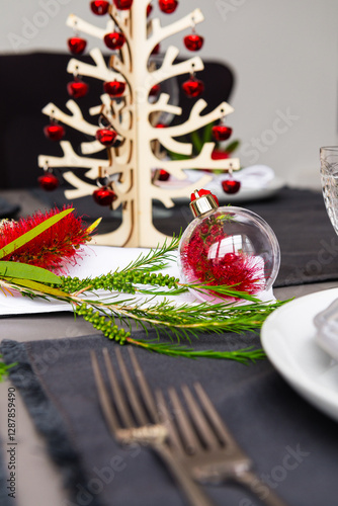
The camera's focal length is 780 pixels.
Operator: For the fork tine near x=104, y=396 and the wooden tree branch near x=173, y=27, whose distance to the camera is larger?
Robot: The wooden tree branch.
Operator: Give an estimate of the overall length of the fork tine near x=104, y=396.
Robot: 4.5 centimetres.
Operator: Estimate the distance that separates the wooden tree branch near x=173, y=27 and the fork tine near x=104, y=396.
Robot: 46.0 centimetres.
